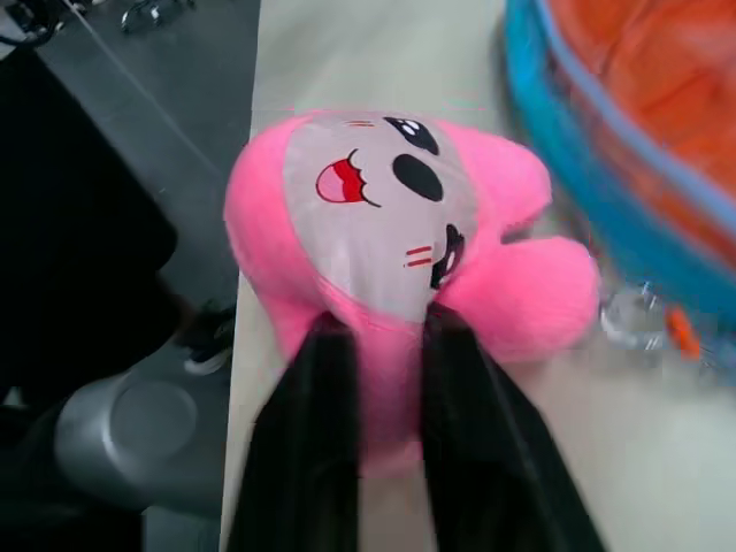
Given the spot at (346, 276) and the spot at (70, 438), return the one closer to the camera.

spot at (346, 276)

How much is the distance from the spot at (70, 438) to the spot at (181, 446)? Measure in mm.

70

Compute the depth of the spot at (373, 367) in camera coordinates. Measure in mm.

82

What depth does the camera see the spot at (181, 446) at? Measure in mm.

292

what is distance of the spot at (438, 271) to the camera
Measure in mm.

94

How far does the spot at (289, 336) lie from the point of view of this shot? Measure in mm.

97

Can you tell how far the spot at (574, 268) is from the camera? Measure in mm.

103

